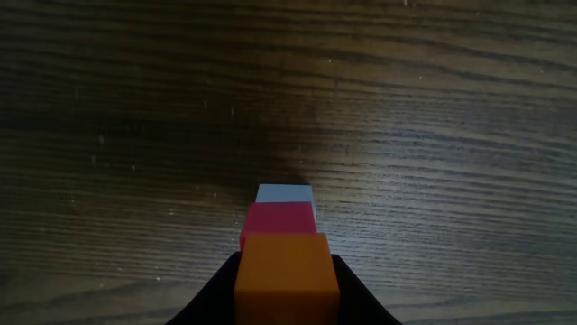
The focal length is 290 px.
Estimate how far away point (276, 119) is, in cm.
13.8
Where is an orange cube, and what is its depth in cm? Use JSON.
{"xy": [287, 293], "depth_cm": 6.8}
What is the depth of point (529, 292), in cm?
16.3
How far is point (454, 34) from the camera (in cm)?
12.7
